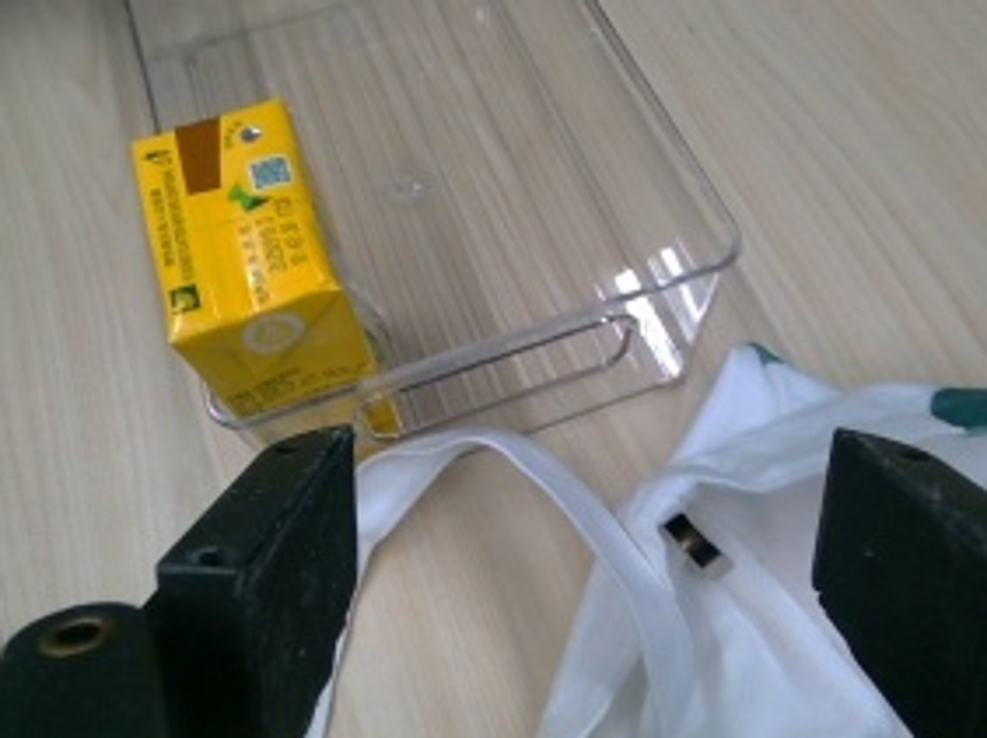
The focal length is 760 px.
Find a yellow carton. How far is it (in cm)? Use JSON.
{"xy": [260, 309], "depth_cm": 17.0}
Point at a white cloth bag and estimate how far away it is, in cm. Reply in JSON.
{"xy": [722, 732], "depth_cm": 20.7}
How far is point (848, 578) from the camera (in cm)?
9.3
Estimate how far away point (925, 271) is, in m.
0.302
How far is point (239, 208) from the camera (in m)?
0.180
